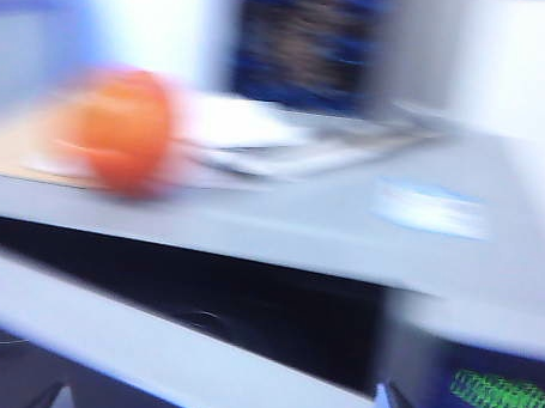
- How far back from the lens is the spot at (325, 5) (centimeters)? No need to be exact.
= 69
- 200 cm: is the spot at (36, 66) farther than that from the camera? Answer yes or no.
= No
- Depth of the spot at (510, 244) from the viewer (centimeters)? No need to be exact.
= 30
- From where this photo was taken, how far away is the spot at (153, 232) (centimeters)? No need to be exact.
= 29
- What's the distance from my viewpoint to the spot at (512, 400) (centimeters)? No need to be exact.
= 24
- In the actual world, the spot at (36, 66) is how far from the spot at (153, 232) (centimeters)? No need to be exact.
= 66
